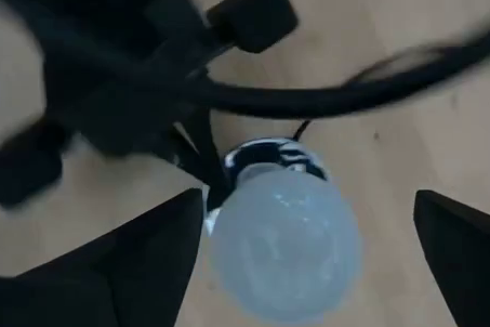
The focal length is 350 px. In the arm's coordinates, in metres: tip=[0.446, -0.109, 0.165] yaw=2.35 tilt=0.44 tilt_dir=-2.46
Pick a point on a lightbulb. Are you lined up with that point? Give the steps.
Lightbulb: pixel (288, 240)
Spot straight below the gripper: (302, 193)
Offset right in the image: about -0.006 m
Offset up in the image: about -0.017 m
Image right, in the arm's axes = (cos(yaw), sin(yaw)) = (cos(2.35), sin(2.35)) = (-0.703, 0.711)
Image up, in the arm's axes = (-sin(yaw), cos(yaw)) = (-0.711, -0.703)
Move = offset right * image right + offset up * image up = -0.006 * (-0.703, 0.711) + (-0.017) * (-0.711, -0.703) = (0.016, 0.008) m
New position = tip + move = (0.446, -0.109) + (0.016, 0.008) = (0.462, -0.101) m
Distance to move = sqrt(0.016^2 + 0.008^2) = 0.018 m
Lined up (within 0.02 m)? 0.018 < 0.02, so yes
